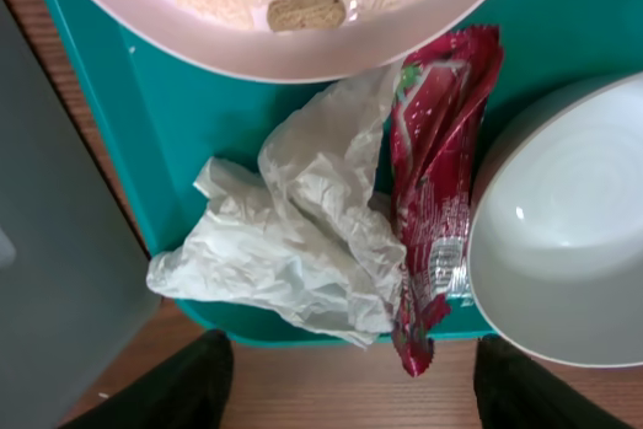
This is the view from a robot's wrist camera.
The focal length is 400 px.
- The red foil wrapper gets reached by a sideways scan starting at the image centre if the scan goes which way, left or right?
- right
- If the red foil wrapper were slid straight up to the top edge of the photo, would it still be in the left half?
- no
